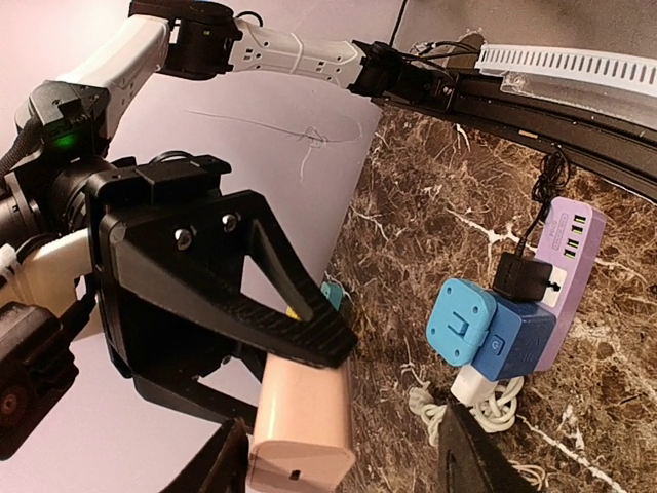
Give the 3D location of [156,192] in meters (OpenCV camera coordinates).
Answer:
(-0.057, -0.019, 0.113)

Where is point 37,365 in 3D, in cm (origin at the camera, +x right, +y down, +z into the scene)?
(-9.0, 3.7, 8.3)

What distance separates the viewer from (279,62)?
42.0cm

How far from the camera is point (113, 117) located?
0.24m

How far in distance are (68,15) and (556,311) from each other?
0.94 metres

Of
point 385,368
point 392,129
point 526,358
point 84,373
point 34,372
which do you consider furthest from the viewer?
point 84,373

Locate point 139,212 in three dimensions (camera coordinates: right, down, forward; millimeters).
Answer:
(-61, -12, 107)

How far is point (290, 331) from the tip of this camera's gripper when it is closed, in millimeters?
33

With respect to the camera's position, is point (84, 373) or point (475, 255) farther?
point (84, 373)

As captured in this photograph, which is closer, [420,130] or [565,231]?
[565,231]

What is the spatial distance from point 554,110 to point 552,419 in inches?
12.34

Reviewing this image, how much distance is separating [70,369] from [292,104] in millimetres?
721

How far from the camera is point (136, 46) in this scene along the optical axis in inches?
10.75

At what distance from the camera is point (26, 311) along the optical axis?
83 millimetres

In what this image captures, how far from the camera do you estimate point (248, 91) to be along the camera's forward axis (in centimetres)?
69.0

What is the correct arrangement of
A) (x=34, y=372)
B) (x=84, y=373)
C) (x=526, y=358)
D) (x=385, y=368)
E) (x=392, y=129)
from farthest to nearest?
(x=84, y=373) > (x=392, y=129) > (x=385, y=368) > (x=526, y=358) > (x=34, y=372)

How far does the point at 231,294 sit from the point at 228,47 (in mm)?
390

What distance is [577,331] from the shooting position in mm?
253

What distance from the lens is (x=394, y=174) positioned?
2.007ft

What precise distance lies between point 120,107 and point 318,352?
0.28 meters

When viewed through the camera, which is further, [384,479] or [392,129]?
[392,129]

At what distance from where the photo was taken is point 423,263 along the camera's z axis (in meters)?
0.50

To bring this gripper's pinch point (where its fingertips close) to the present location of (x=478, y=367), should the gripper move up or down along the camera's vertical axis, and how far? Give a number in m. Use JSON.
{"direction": "down", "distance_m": 0.043}

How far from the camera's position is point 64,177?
0.16m

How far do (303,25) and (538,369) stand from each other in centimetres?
74.0

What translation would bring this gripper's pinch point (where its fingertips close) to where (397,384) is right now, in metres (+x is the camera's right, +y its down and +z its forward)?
(0.115, 0.152, 0.403)

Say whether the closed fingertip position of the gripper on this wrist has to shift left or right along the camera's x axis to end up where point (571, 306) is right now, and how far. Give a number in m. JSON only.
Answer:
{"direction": "right", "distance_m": 0.218}
